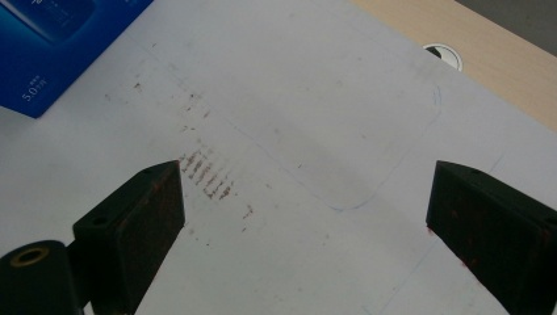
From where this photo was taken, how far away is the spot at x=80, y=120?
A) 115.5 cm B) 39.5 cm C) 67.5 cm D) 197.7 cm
B) 39.5 cm
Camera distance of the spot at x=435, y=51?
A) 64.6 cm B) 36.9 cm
B) 36.9 cm
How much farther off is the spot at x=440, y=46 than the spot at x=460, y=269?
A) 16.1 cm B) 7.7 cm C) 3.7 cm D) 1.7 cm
B) 7.7 cm
